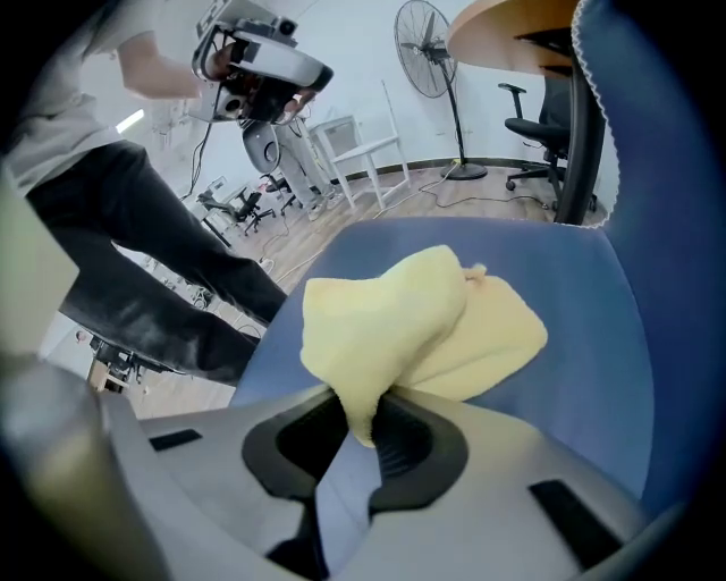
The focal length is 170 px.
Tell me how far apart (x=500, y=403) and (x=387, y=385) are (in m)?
0.078

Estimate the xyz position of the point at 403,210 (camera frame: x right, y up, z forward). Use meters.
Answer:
(0.277, 0.593, 1.078)

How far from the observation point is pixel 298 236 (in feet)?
4.721

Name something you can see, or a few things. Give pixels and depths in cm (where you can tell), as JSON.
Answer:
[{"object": "blue seat", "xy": [567, 305]}, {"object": "standing fan", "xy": [427, 44]}, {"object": "yellow cloth", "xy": [414, 330], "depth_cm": 9.6}]

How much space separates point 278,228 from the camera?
1816 millimetres

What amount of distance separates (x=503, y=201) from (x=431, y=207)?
459 millimetres

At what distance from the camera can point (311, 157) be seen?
1.466m

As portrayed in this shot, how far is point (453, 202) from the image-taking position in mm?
947

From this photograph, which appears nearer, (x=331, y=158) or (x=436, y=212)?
(x=436, y=212)

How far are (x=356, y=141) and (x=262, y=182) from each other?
72.12 inches

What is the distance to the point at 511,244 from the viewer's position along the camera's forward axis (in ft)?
0.466

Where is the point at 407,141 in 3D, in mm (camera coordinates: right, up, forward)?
(446, 1542, 1317)

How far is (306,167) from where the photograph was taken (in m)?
1.537

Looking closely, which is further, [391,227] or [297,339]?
[391,227]

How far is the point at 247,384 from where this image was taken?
0.521 feet

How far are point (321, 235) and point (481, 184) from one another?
1.281 metres

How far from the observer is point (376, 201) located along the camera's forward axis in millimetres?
1297

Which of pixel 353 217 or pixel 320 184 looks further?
pixel 320 184
